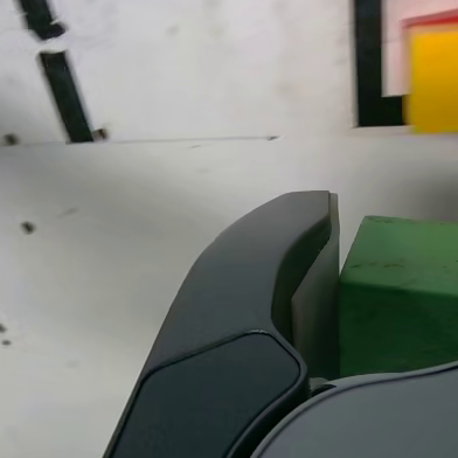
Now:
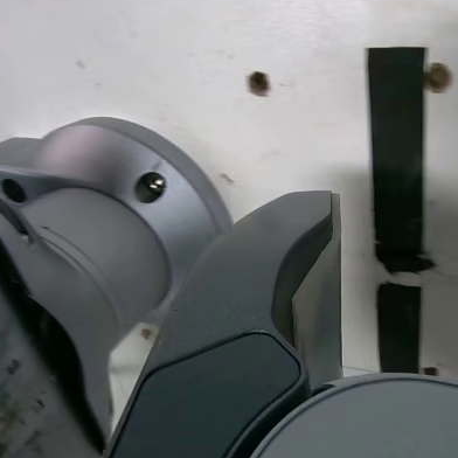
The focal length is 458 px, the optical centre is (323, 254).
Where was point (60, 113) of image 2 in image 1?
out of view
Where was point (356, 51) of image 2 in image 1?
out of view
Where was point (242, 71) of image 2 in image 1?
out of view
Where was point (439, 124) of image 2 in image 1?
out of view
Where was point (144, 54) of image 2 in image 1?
out of view
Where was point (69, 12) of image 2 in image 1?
out of view
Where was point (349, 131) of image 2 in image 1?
out of view
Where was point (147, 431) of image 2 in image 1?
on the gripper
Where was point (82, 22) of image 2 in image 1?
out of view
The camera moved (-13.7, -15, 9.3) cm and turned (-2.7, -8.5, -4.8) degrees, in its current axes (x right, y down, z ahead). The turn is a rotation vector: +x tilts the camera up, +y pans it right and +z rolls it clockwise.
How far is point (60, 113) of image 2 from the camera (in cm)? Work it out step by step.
Same point in image 1: out of view, so can't triangulate
Estimated depth ≈ 19.8 cm
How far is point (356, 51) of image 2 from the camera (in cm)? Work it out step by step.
Same point in image 1: out of view, so can't triangulate
Estimated depth ≈ 15.1 cm
